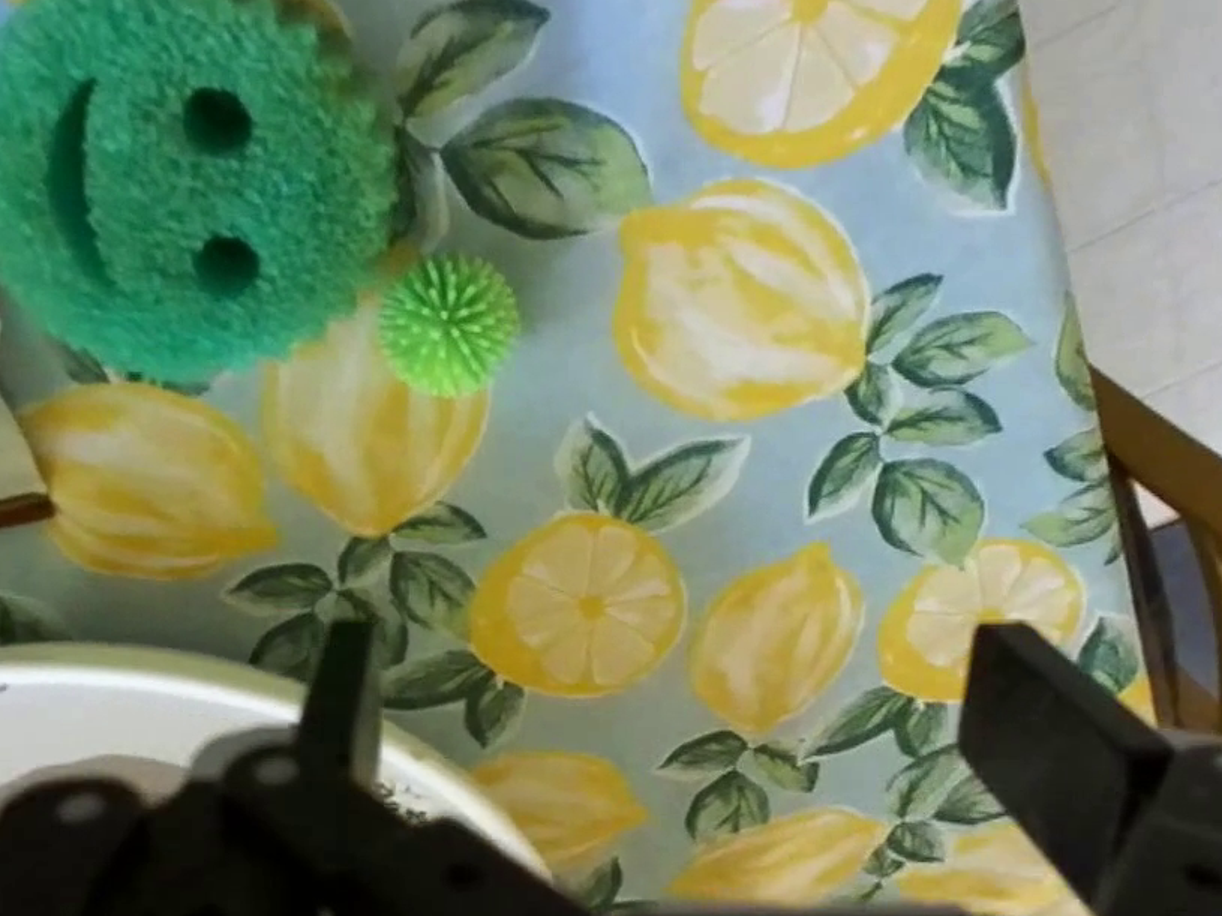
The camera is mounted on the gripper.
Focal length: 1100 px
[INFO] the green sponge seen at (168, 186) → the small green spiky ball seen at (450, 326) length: 7.6 cm
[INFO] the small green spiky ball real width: 3.8 cm
